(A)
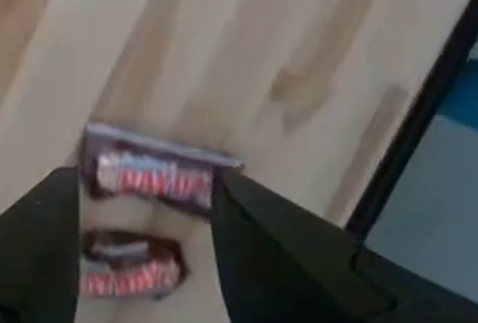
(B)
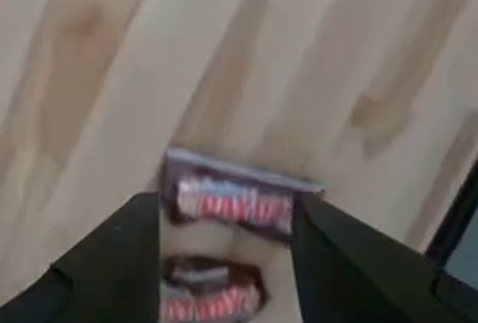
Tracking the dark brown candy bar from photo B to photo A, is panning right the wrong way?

yes

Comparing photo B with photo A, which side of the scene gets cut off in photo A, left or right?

left

